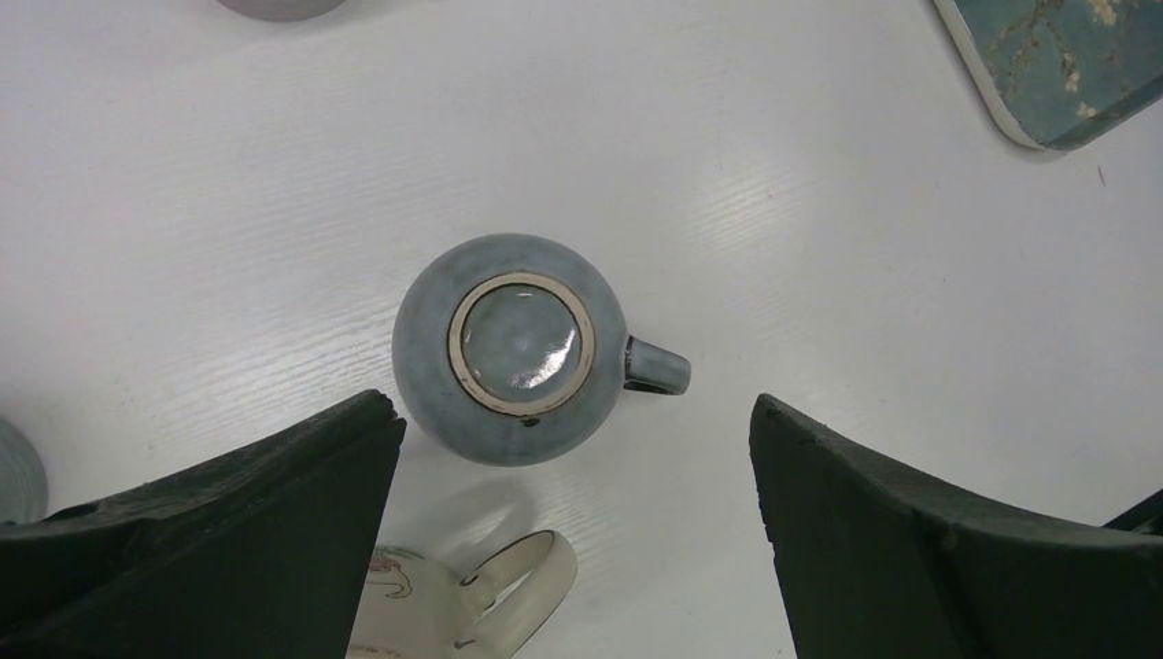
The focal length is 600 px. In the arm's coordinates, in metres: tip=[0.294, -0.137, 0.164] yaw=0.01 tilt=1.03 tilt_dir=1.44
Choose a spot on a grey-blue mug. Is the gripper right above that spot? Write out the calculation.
Grey-blue mug: at (519, 356)
Where the gripper would land: (535, 404)
Offset right in the image ~ -0.006 m
Offset up in the image ~ 0.018 m
Image right, in the arm's axes = (cos(yaw), sin(yaw)) = (cos(0.01), sin(0.01)) = (1.000, 0.010)
Image up, in the arm's axes = (-sin(yaw), cos(yaw)) = (-0.010, 1.000)
Move = offset right * image right + offset up * image up = -0.006 * (1.000, 0.010) + 0.018 * (-0.010, 1.000) = (-0.006, 0.018) m
Target = tip + move = (0.294, -0.137) + (-0.006, 0.018) = (0.288, -0.119) m
Length of the move = sqrt((-0.006)**2 + 0.018**2) = 0.019 m
Lined up (within 0.02 m)? 0.019 < 0.02, so yes
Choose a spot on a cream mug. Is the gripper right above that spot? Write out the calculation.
Cream mug: at (421, 618)
Where the gripper would land: (535, 404)
Offset right in the image ~ -0.038 m
Offset up in the image ~ -0.074 m
Image right, in the arm's axes = (cos(yaw), sin(yaw)) = (cos(0.01), sin(0.01)) = (1.000, 0.010)
Image up, in the arm's axes = (-sin(yaw), cos(yaw)) = (-0.010, 1.000)
Move = offset right * image right + offset up * image up = -0.038 * (1.000, 0.010) + (-0.074) * (-0.010, 1.000) = (-0.037, -0.074) m
Target = tip + move = (0.294, -0.137) + (-0.037, -0.074) = (0.257, -0.211) m
Length of the move = sqrt((-0.037)**2 + (-0.074)**2) = 0.083 m
Lined up (within 0.02 m)? 0.083 >= 0.02, so no
